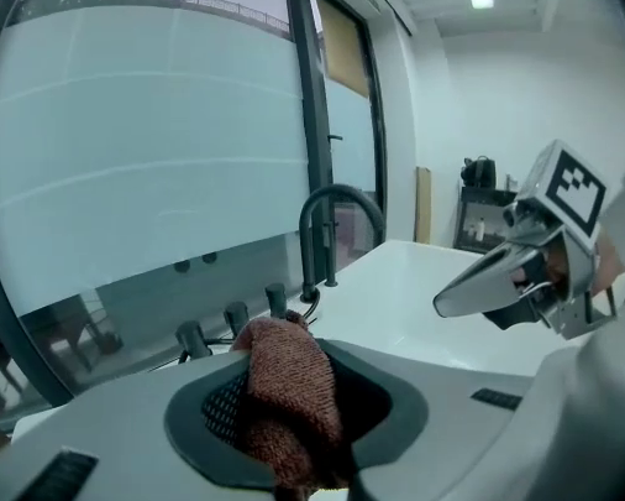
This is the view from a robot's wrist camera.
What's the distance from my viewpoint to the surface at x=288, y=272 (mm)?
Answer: 1153mm
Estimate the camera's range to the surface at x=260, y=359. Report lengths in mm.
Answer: 68mm
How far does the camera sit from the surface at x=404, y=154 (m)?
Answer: 1.578m
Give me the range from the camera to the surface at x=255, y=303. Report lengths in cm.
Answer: 99.9cm
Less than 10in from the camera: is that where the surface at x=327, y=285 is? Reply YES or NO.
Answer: NO
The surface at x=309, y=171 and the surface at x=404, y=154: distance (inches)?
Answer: 43.3in
